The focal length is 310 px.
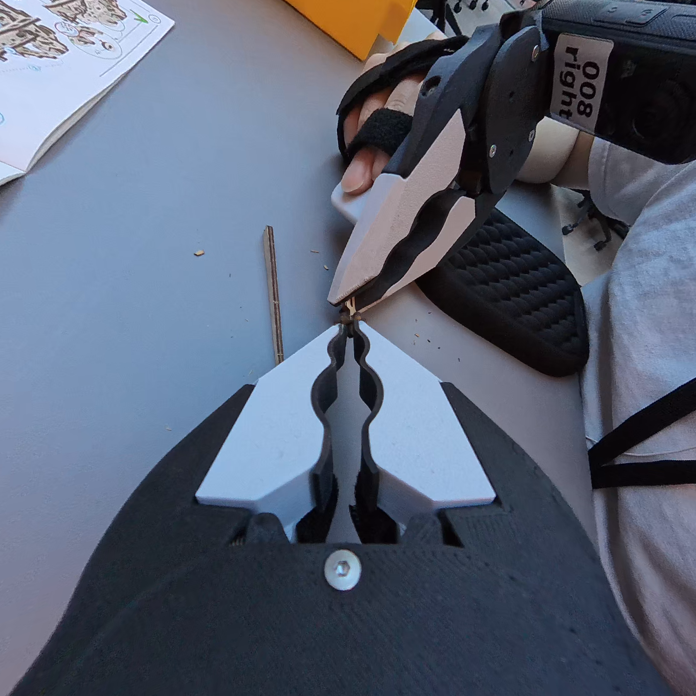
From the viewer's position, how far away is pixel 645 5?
0.128 metres

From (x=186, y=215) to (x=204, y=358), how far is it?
0.251 ft

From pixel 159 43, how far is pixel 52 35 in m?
0.053

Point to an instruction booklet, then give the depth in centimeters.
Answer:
(61, 62), 15.7 centimeters

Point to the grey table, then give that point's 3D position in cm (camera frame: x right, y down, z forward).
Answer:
(142, 263), at (-9.1, -3.8, 14.0)

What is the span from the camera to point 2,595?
0.089 metres

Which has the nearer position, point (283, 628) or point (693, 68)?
point (283, 628)

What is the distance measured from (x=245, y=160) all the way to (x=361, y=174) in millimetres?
77

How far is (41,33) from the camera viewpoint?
0.159m

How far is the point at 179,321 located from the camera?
138 millimetres

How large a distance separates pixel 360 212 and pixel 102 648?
0.551 feet

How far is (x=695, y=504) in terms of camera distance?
17.4 cm

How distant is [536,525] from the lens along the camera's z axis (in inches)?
2.30

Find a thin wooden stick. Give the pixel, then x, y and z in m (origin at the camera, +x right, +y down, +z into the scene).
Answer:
(273, 295), at (-0.037, -0.026, 0.157)

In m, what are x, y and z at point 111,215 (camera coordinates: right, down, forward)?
(-0.106, -0.059, 0.142)

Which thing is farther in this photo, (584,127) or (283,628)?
(584,127)

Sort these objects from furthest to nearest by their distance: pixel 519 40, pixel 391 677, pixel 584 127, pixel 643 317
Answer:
pixel 643 317
pixel 584 127
pixel 519 40
pixel 391 677

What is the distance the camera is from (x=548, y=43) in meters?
0.153

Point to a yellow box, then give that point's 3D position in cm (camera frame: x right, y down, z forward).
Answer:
(342, 10), at (-0.4, -28.2, 26.5)

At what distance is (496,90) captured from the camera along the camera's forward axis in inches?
5.62

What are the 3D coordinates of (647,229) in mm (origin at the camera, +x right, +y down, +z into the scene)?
(244, -97, 251)
